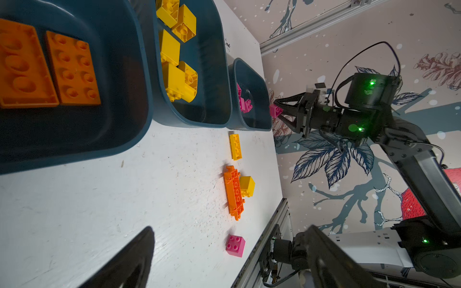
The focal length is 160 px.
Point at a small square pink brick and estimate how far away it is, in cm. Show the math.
Pixel: (236, 242)
Endpoints: (226, 244), (244, 247)
Apparent span = √((244 - 226)² + (247 - 244)²) = 18 px
Actual span ≈ 3.8 cm
Depth = focal length × actual span / apparent span = 160 × 3.8 / 18 = 33.8 cm
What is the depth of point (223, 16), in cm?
49.4
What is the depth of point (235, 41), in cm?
54.9
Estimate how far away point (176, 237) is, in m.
0.252
